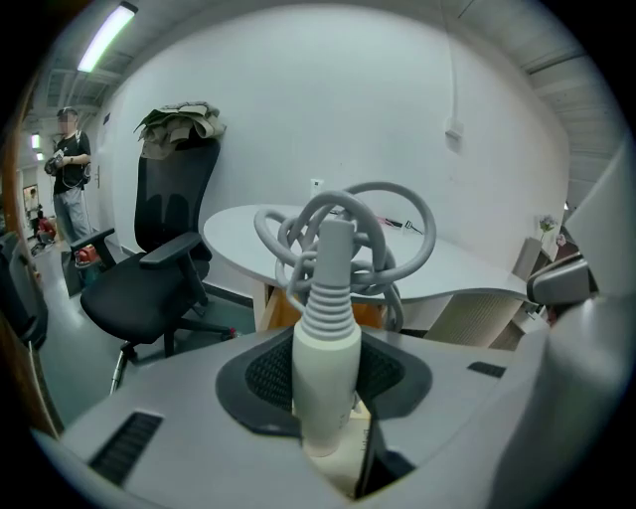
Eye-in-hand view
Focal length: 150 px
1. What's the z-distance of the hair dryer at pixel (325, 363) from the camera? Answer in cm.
6.4
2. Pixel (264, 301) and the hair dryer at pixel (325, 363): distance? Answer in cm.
25.5
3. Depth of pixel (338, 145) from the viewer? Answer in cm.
57.2
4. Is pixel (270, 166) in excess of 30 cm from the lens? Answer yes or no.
yes
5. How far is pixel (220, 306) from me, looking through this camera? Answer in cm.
89.4
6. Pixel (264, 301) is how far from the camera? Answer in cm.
28.8
